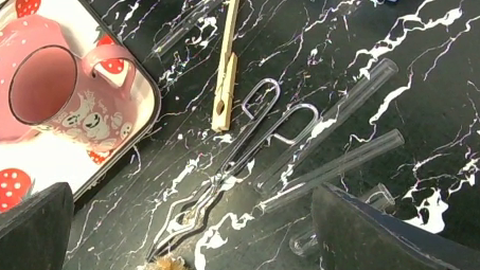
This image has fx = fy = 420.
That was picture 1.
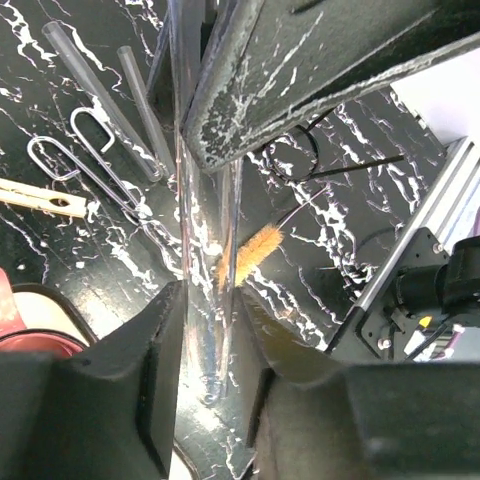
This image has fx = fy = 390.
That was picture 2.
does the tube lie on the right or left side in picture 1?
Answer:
Right
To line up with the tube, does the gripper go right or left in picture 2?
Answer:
Left
